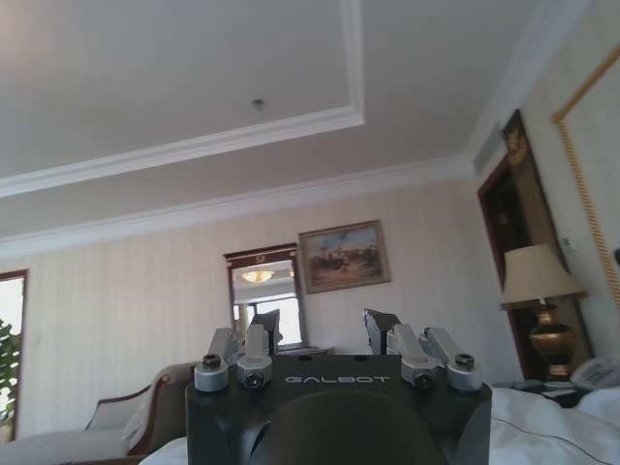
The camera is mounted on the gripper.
<question>Estimate the distance from the camera to point (241, 274). Reply in plain English.</question>
<answer>Point (241, 274) appears at a camera distance of 3.70 m.</answer>
<question>Estimate the distance from the camera to point (506, 244). Reply in plain English.</question>
<answer>Point (506, 244) appears at a camera distance of 3.25 m.</answer>
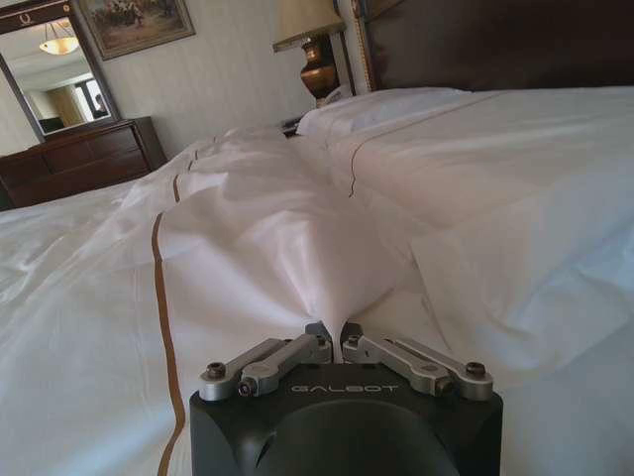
<question>Estimate the distance from the camera to point (535, 50). Reply in plain English.</question>
<answer>Point (535, 50) appears at a camera distance of 0.80 m.</answer>
<question>Estimate the distance from the camera to point (488, 349). Reply in plain English.</question>
<answer>Point (488, 349) appears at a camera distance of 0.29 m.</answer>
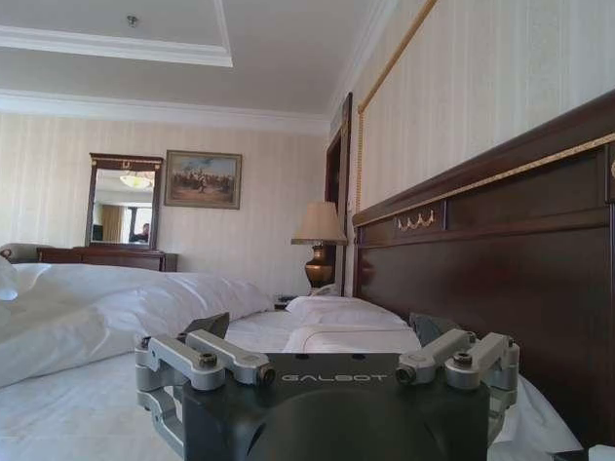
<question>Estimate the distance from the camera to the headboard at (502, 258). Reply in plain English.</question>
<answer>The headboard at (502, 258) appears at a camera distance of 0.94 m.</answer>
<question>Estimate the distance from the camera to point (457, 138). Reply in plain English.</question>
<answer>Point (457, 138) appears at a camera distance of 1.28 m.</answer>
